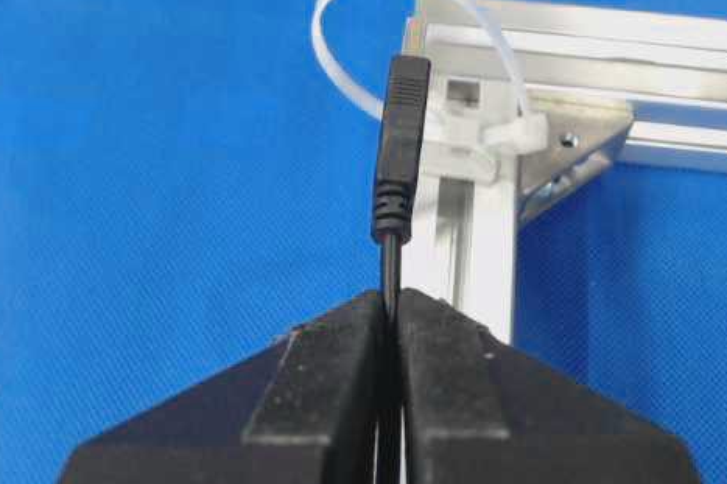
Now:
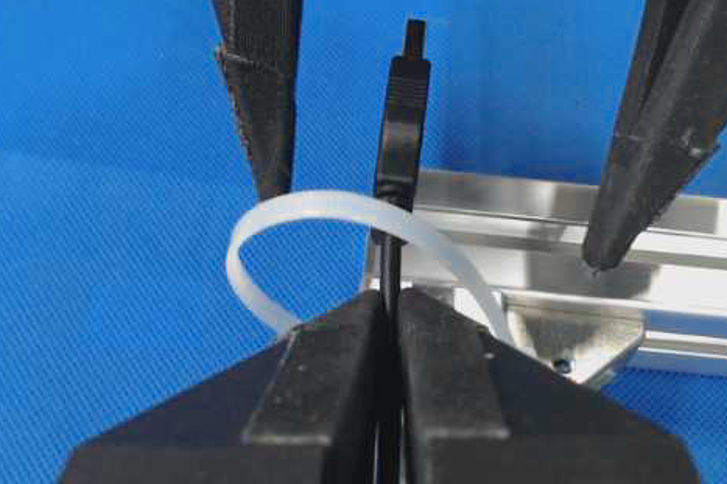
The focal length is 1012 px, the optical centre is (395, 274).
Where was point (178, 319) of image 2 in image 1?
[259, 123]
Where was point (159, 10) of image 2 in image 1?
out of view
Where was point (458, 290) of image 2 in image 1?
[491, 84]
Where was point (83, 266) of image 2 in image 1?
[180, 82]
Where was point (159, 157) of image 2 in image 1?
[240, 0]
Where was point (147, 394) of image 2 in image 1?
[236, 178]
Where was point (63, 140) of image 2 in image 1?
out of view
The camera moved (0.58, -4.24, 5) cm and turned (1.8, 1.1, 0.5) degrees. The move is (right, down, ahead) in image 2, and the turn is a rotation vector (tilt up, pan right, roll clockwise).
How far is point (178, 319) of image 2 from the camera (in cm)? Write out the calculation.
Same point in image 1: (259, 123)
Lens distortion: small
With the camera's turn undone = (259, 123) rotated by (-1.8, -1.1, -0.5) degrees = (239, 156)
Disparity in y = 156 − 319 = -163 px
Pixels from centre = 156 − 274 = -118 px
Depth = (focal length × move down − pixels from centre × move ahead) ÷ disparity = (1012 × (-4.24) − (-118) × 5) ÷ (-163) = (-4290.88 − (-590)) ÷ (-163) = -3700.88 ÷ (-163) = 22.7 cm
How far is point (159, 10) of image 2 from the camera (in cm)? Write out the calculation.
Same point in image 1: out of view, so can't triangulate
Depth ≈ 27.5 cm
